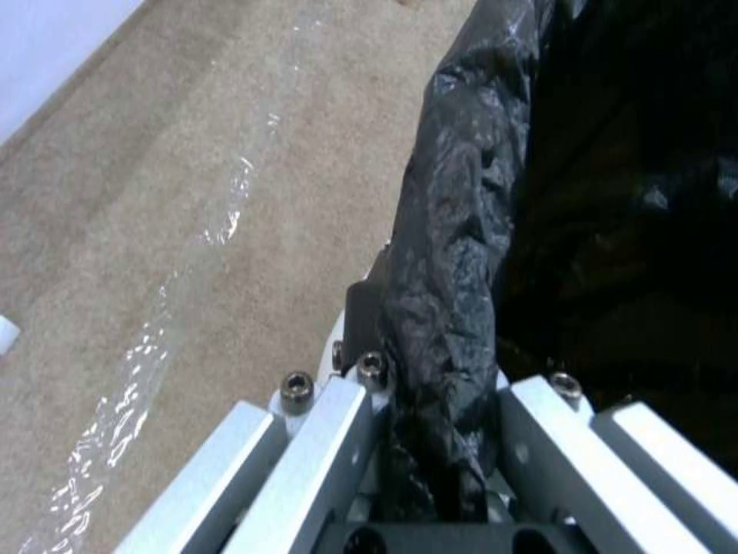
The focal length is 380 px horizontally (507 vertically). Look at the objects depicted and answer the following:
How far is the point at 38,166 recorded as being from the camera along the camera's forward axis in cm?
47.0

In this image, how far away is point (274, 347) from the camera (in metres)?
0.44

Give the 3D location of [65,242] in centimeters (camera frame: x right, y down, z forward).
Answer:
(-35.9, -3.0, 43.9)

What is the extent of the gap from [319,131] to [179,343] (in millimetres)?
305

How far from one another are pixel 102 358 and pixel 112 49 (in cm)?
37.5

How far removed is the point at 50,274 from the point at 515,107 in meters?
0.51

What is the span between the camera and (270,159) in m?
0.54

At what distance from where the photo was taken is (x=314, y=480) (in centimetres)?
6.7

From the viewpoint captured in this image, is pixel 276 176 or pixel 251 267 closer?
pixel 251 267

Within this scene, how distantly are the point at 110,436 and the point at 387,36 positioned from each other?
629mm

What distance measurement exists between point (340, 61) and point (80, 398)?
20.47 inches

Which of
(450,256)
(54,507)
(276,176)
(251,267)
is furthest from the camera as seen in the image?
(276,176)

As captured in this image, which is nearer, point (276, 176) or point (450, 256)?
point (450, 256)

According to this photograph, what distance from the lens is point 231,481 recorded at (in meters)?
0.07

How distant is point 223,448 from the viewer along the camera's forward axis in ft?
0.25

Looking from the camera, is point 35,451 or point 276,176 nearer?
point 35,451

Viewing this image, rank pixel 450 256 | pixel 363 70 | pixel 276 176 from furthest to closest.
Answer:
1. pixel 363 70
2. pixel 276 176
3. pixel 450 256

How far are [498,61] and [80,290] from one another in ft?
1.58

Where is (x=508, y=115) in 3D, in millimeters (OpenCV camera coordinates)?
(42, -36, 112)

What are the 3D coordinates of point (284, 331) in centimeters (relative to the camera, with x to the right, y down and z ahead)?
(-10.1, 4.8, 44.5)

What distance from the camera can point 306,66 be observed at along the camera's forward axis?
0.63 m

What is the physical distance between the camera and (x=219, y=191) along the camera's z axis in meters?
0.50

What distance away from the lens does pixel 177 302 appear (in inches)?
17.15
